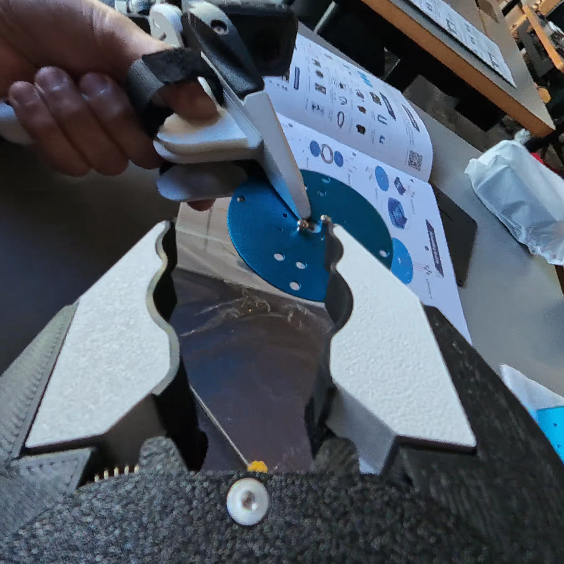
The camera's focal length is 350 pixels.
| nearest to cam (the small silver screw at <307, 226>|the point at <38, 366>) | the point at <38, 366> |
| straight-line distance the small silver screw at <307, 226> to the open instruction booklet at <356, 126> | 29.3cm |
| measured depth of the open instruction booklet at <356, 126> | 39.7cm |
| the thin blue metal disc at <289, 247> to the crumpled white plastic wrap at <526, 197> straight line | 44.6cm |
| straight-line distance the point at <558, 429> to the point at <119, 383> | 36.9cm |
